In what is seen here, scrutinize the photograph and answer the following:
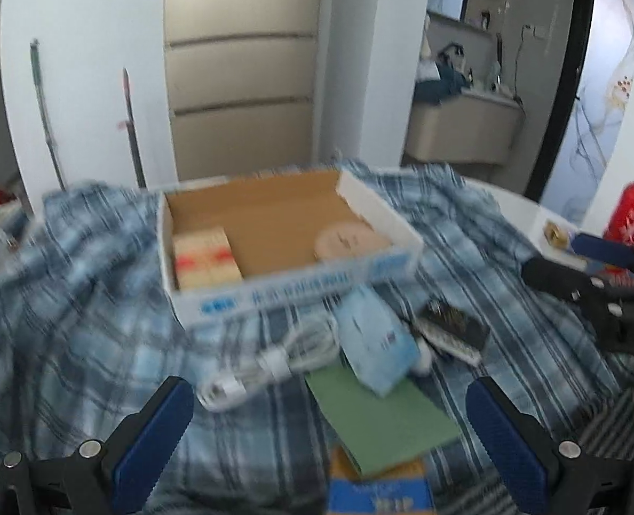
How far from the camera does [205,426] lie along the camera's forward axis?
0.19m

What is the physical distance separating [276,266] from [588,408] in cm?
32.3

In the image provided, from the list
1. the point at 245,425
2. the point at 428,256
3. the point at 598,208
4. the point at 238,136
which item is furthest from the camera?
the point at 238,136

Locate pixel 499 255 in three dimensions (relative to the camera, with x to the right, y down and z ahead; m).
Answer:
(0.216, -0.006, 0.347)

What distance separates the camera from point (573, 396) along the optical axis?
0.21 metres

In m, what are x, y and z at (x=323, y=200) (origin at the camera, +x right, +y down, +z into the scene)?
(0.009, -0.077, 0.439)

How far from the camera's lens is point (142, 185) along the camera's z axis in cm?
124.9

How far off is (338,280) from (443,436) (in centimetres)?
16.4

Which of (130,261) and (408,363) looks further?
(130,261)

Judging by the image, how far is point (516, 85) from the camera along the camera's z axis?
5.347 feet

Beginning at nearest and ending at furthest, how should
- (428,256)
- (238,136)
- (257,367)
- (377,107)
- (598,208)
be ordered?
(257,367) < (428,256) < (598,208) < (238,136) < (377,107)

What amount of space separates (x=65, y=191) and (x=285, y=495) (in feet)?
1.54

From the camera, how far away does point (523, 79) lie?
5.138 ft

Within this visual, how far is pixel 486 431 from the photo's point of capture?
0.08 metres

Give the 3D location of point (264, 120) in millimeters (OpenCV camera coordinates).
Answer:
(-190, -498, 1110)

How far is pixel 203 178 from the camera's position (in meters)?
1.16

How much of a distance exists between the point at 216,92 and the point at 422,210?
0.89 metres

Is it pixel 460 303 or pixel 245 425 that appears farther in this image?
pixel 460 303

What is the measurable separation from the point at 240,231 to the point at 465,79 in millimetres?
1497

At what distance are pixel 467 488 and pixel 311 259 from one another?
256 mm

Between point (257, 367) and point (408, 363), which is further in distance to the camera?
point (257, 367)

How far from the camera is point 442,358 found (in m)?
0.25

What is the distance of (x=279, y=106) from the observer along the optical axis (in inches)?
43.19
